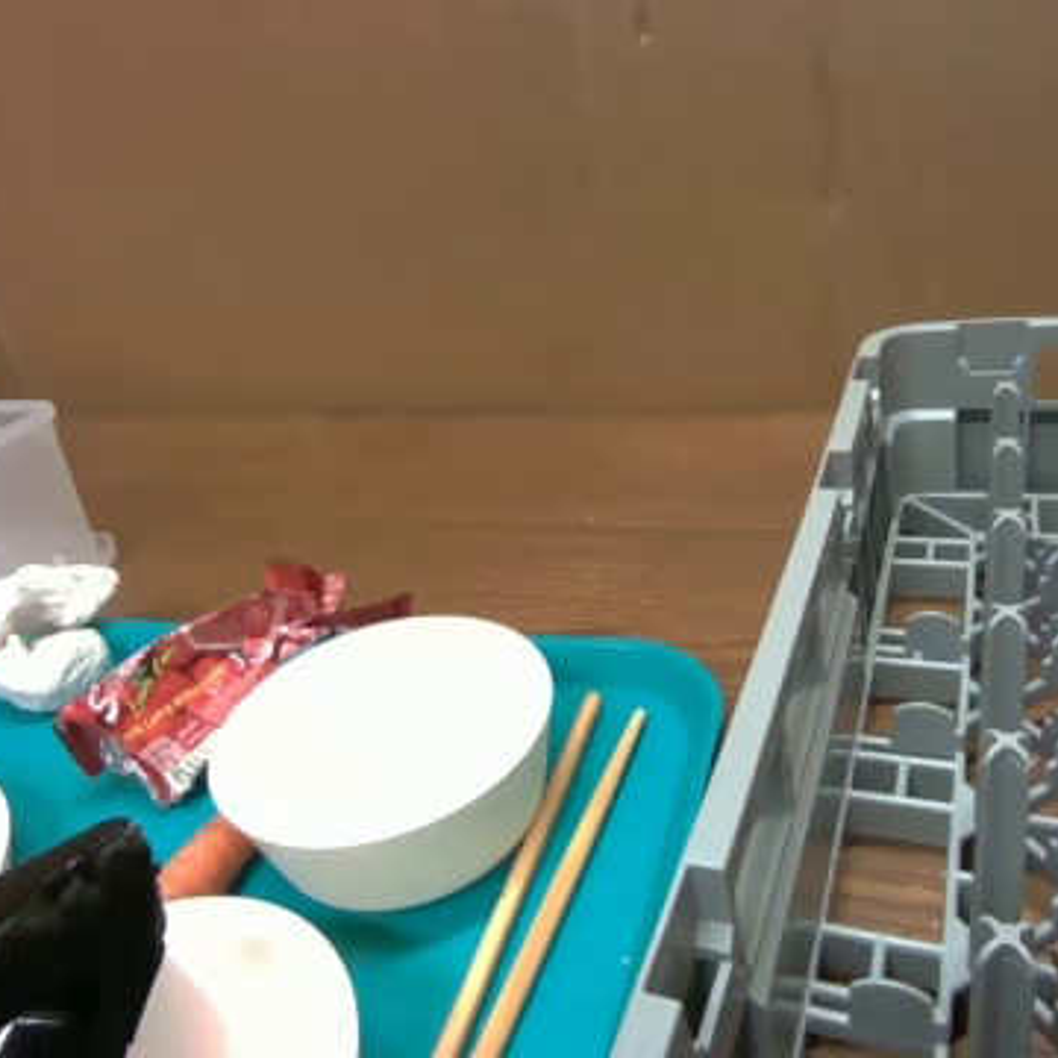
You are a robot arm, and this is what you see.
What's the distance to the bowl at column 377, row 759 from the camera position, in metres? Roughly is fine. 0.33 m
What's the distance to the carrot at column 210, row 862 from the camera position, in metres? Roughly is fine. 0.32 m
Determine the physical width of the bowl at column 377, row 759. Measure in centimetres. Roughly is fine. 11 cm
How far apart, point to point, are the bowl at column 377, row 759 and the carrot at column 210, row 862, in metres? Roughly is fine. 0.07 m
